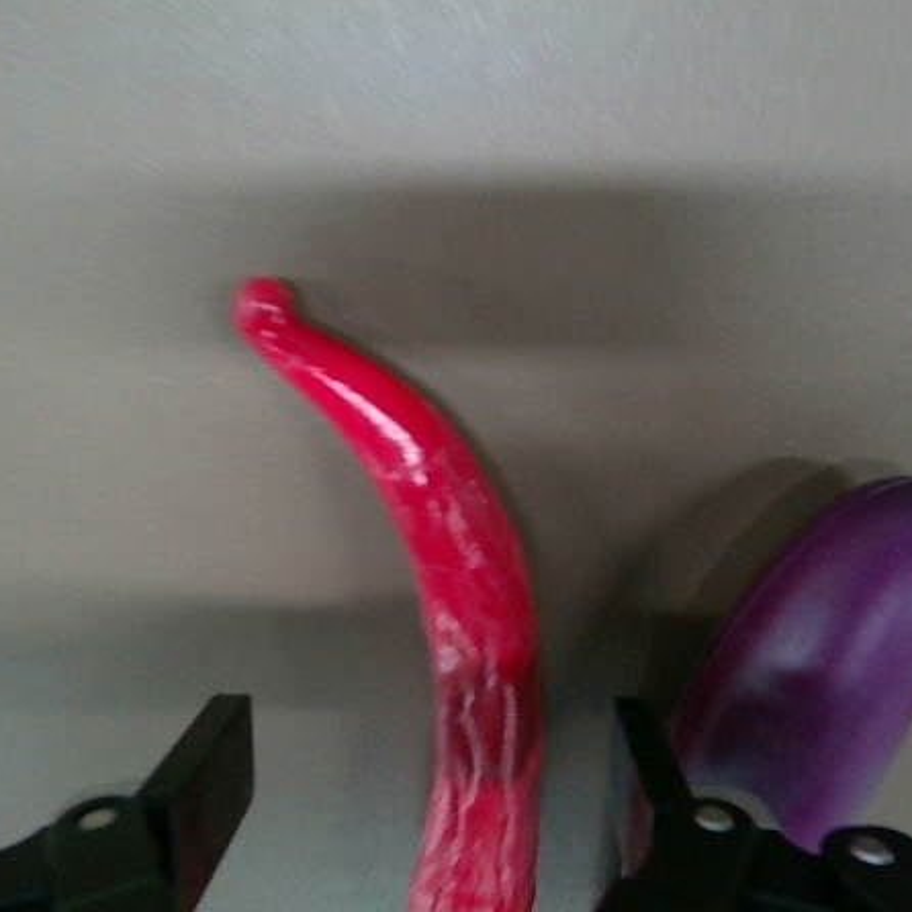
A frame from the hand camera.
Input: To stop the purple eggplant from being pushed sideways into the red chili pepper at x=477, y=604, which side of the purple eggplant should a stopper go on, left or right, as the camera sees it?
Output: Left.
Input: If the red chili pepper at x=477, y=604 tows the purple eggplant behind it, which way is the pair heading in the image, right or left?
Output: Left.
